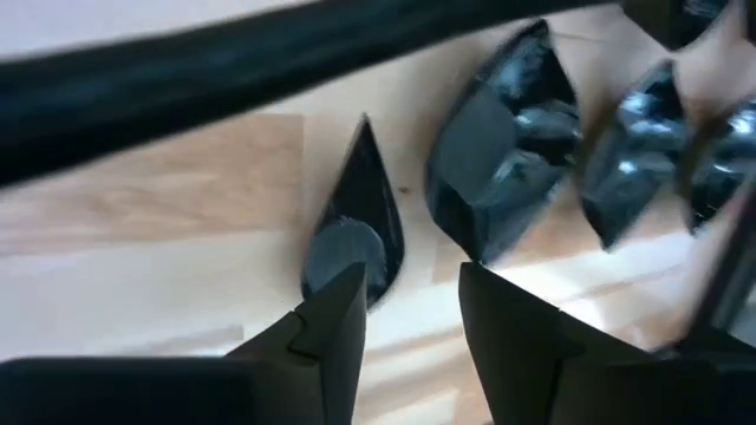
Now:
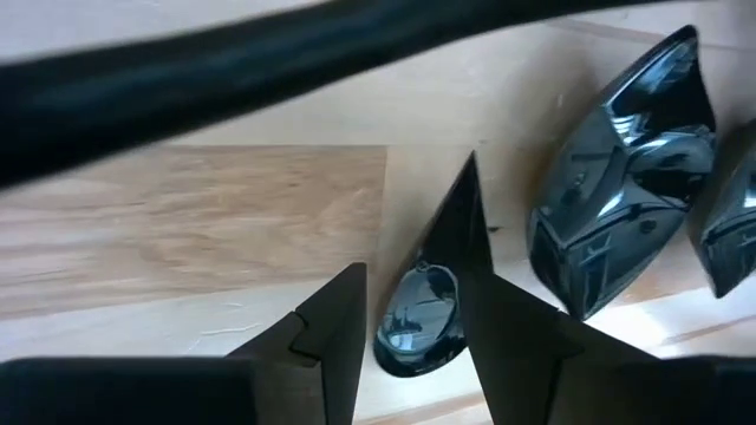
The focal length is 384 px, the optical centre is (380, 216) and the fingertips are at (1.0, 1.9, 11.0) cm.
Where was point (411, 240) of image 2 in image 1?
[325, 196]
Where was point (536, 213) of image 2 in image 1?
[437, 176]
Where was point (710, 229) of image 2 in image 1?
[591, 191]
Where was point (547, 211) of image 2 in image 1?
[447, 175]
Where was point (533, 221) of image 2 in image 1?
[434, 183]
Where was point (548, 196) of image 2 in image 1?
[446, 162]
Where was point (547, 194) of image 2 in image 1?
[445, 159]
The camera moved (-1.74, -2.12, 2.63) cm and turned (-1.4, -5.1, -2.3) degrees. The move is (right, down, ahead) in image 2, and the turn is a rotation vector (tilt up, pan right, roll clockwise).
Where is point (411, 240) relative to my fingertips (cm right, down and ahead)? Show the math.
In image 1: (325, 196)
Lens distortion: small
Corrected for the turn = (325, 196) rotated by (1.4, 5.1, 2.3) degrees = (360, 185)
Parallax in y = 185 - 240 = -55 px
Pixels from centre = 185 - 216 = -31 px
Depth = (focal length × move down - pixels from centre × move ahead) / parallax = (384 × (-2.12) - (-31) × 2.63) / (-55) = (-814.08 - (-81.53)) / (-55) = -732.55 / (-55) = 13.3 cm
Right of the camera = (x - centre x) × depth / focal length = (411 - 380) × 13.3 / 384 = 1.1 cm
Down from the camera = (y - centre y) × depth / focal length = (240 - 216) × 13.3 / 384 = 0.8 cm
Offset = (right, down, depth) - fingertips = (1.1, 0.8, 13.3) - (1.0, 1.9, 11.0) = (0.1, -1.1, 2.3) cm
Would the fingertips close on that exact spot? no
